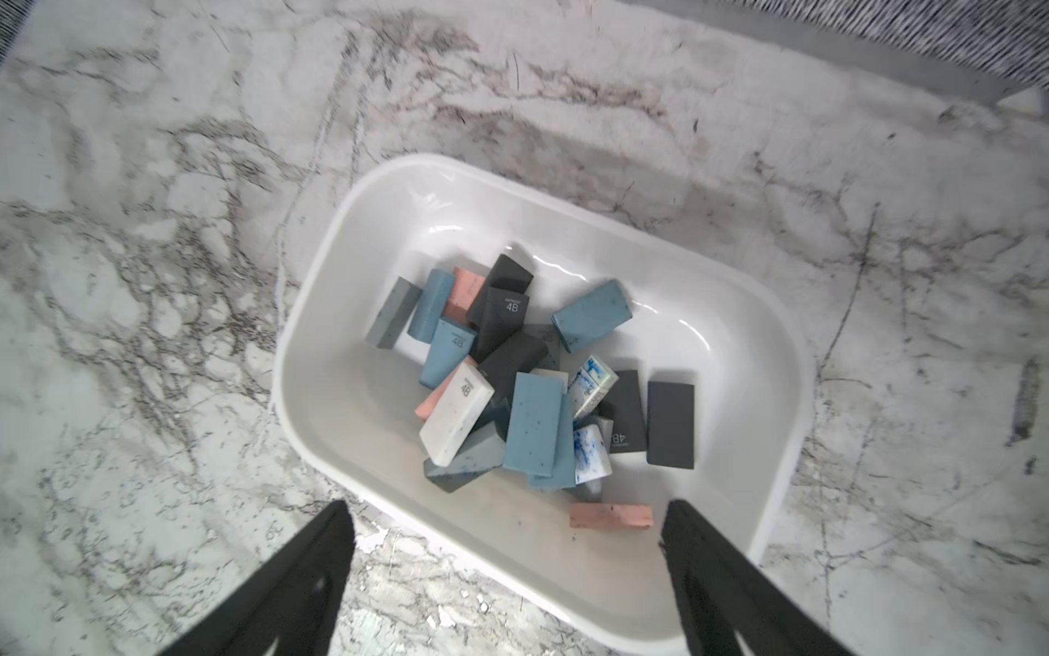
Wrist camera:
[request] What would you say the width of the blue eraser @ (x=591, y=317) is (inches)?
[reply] 1.0 inches
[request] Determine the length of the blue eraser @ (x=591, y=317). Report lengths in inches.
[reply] 1.8 inches
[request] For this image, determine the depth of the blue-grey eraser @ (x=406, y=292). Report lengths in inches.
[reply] 9.3 inches
